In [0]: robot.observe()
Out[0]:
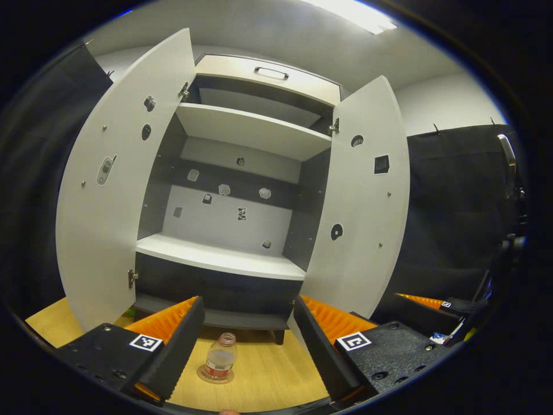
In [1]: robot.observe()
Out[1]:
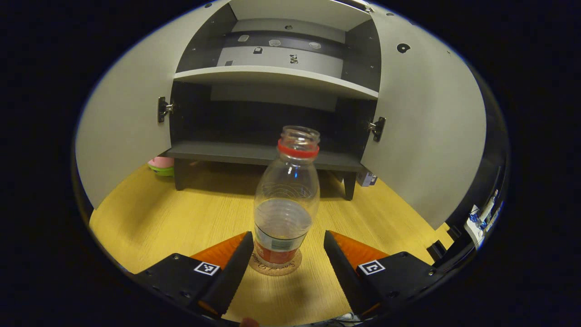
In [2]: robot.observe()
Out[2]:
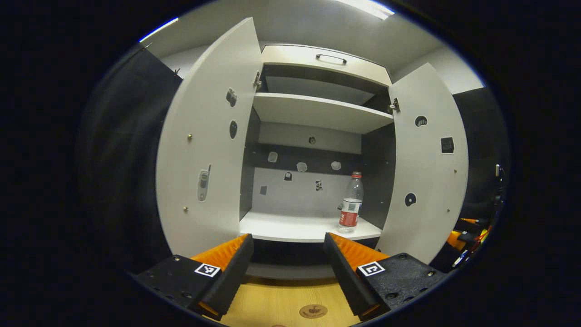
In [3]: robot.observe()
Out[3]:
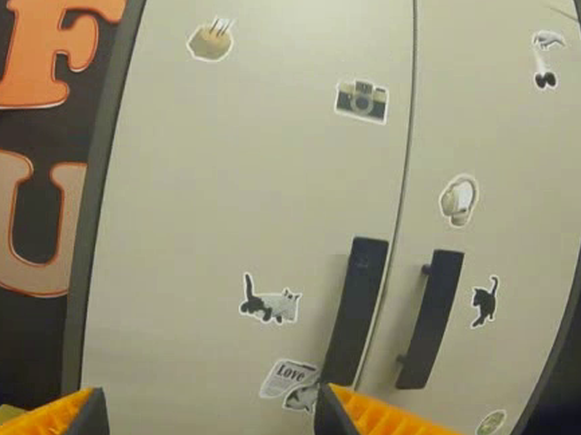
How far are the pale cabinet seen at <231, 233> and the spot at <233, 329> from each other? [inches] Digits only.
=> 3.6
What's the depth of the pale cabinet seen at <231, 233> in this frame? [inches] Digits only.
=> 13.2
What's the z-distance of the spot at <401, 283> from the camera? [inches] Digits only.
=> 14.5
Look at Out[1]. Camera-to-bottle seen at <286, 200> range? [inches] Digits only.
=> 4.2
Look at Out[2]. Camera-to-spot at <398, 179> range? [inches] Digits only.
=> 14.1
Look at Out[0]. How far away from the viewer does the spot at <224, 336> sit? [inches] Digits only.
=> 9.7
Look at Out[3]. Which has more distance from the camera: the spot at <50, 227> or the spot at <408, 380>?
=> spot at <50, 227>
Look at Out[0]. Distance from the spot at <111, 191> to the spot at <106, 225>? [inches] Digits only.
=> 2.7
